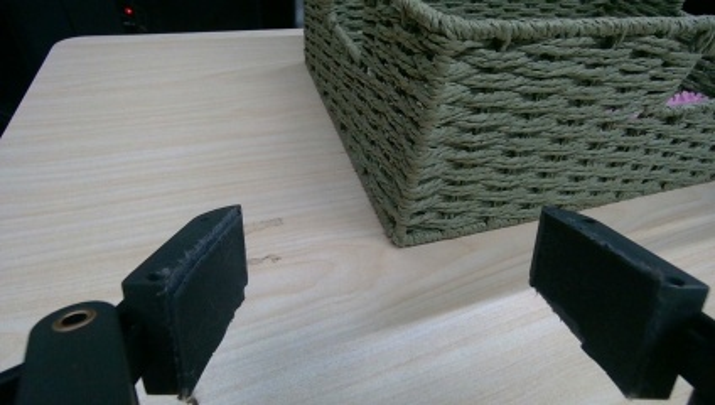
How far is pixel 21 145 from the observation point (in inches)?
10.12

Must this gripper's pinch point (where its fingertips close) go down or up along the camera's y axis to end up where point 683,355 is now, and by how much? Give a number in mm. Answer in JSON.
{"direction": "down", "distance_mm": 20}

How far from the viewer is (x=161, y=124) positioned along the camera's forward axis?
0.29 m

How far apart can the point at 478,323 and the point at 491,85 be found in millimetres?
118

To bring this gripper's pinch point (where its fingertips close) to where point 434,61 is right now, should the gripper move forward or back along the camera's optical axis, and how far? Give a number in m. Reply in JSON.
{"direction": "forward", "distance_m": 0.037}

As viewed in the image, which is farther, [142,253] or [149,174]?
[149,174]

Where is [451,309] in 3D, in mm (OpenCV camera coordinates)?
(50, 57, 194)

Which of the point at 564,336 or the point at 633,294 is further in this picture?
the point at 564,336

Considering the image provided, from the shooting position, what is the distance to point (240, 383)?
0.528 feet

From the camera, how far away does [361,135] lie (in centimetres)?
24.2

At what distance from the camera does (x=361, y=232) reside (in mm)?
227

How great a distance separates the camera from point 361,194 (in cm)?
25.0

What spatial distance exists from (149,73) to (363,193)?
24.5cm

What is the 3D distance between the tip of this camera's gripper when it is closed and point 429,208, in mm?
94

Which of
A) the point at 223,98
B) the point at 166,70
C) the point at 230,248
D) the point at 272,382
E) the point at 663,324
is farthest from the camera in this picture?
the point at 166,70

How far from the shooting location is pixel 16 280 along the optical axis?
18.6 cm

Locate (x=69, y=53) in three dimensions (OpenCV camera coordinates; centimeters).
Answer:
(-28.1, -14.6, 35.4)

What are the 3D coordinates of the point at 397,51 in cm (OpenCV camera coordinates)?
(1.9, -7.4, 17.8)

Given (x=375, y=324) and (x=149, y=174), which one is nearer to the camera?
(x=375, y=324)

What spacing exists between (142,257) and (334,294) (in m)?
0.11

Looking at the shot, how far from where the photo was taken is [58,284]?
7.35 inches

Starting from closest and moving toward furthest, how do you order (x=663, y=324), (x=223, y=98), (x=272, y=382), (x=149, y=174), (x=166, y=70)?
(x=663, y=324) < (x=272, y=382) < (x=149, y=174) < (x=223, y=98) < (x=166, y=70)

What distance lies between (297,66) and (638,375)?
1.201 ft

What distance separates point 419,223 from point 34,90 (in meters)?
0.34

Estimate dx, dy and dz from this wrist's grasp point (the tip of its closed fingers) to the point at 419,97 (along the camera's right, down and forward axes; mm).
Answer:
(18, -55, 52)

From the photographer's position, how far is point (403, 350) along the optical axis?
0.580ft

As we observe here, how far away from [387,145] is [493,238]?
9.1 centimetres
